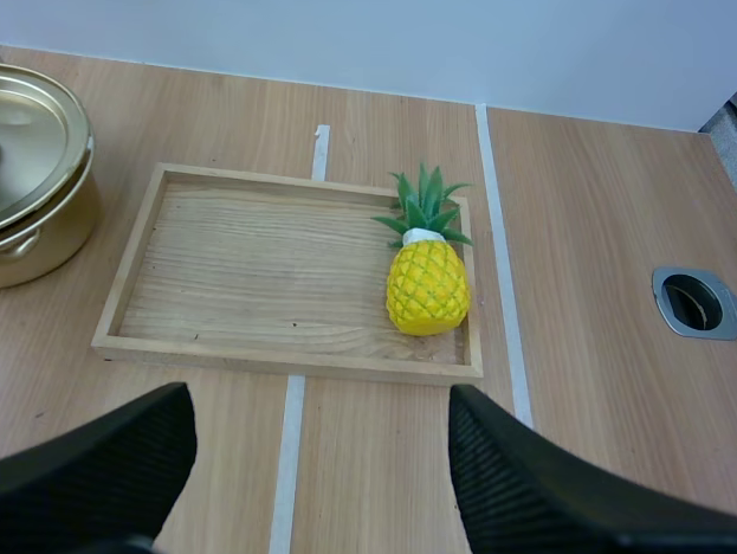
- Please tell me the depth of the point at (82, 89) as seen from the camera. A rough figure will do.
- I'd estimate 17in.
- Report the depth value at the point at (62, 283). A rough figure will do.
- Its depth is about 13in.
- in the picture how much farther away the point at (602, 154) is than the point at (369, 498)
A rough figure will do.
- I'd say 7in.
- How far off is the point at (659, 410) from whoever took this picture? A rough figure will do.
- Close to 14in.
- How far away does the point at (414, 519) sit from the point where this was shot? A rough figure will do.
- Around 11in.
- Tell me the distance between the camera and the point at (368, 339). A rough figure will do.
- Depth: 13in.
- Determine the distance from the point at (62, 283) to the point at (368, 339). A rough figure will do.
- That's roughly 9in.
